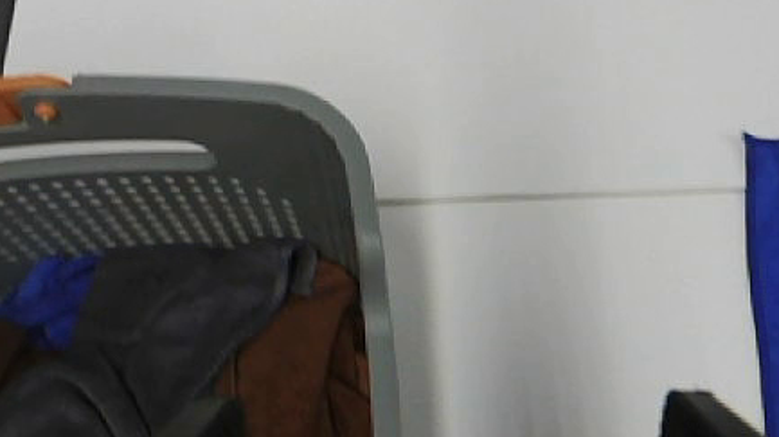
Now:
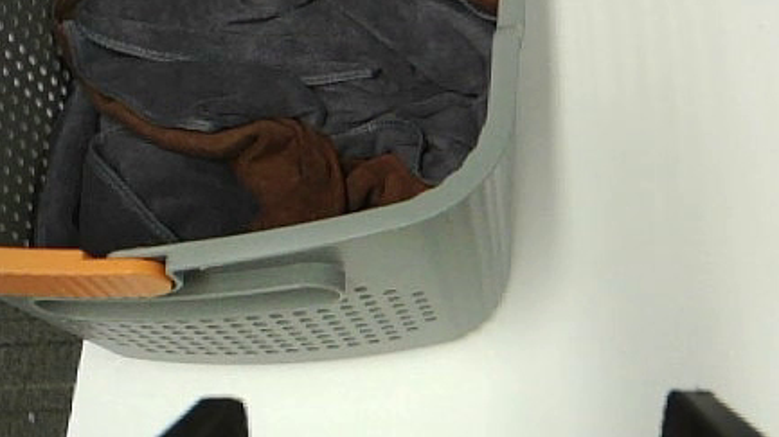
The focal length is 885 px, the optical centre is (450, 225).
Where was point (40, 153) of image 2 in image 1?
out of view
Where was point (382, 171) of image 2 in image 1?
out of view
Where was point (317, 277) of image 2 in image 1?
out of view
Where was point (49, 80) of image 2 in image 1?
out of view
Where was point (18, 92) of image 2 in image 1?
out of view
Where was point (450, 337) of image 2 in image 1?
out of view
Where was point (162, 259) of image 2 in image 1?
out of view
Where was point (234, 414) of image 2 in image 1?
on the gripper
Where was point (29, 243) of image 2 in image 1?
out of view
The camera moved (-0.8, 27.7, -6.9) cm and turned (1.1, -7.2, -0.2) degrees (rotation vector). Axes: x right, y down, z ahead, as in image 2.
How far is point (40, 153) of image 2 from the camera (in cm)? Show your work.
Same point in image 1: out of view, so can't triangulate
Depth ≈ 47.5 cm
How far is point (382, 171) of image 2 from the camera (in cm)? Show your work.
Same point in image 1: out of view, so can't triangulate
Depth ≈ 48.1 cm
